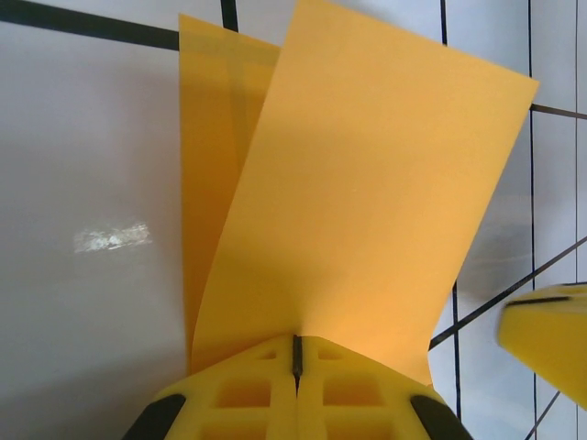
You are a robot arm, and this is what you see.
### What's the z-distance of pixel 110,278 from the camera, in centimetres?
Around 6.8 cm.

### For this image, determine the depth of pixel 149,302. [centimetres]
7.3 cm or so.

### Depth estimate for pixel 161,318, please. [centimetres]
7.5 cm from the camera.

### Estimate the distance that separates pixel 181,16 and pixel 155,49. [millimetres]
About 10 mm, straight-line.

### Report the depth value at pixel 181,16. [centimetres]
It's roughly 7.5 cm from the lens.

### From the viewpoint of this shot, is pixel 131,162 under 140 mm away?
yes

